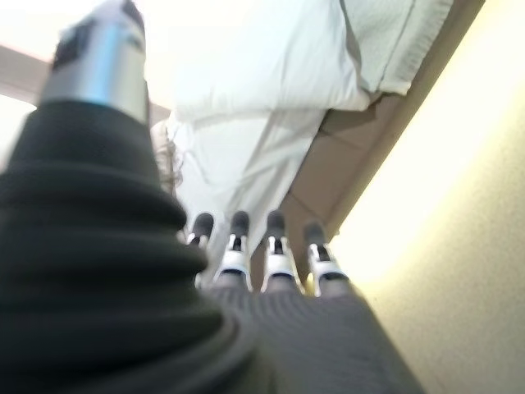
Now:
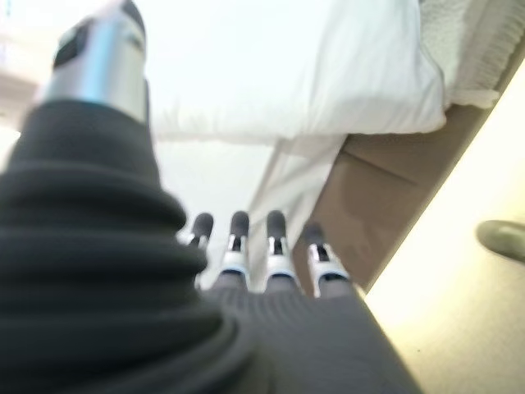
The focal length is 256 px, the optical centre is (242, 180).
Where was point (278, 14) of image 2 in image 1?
[273, 30]
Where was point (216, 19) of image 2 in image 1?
[240, 34]
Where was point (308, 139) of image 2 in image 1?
[294, 116]
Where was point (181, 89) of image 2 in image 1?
[214, 80]
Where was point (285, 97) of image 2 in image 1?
[271, 81]
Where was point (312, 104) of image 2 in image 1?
[287, 85]
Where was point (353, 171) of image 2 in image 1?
[327, 144]
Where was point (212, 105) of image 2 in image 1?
[230, 89]
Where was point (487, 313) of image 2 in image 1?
[427, 267]
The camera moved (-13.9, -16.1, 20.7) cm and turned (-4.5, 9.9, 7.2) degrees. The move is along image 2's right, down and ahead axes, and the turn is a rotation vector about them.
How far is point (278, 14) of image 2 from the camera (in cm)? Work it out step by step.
Same point in image 1: (273, 30)
Lens distortion: too large to triangulate
Depth by eye ≈ 40.6 cm
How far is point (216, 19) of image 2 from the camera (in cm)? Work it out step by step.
Same point in image 1: (240, 34)
Lens distortion: too large to triangulate
Depth by eye ≈ 48.7 cm
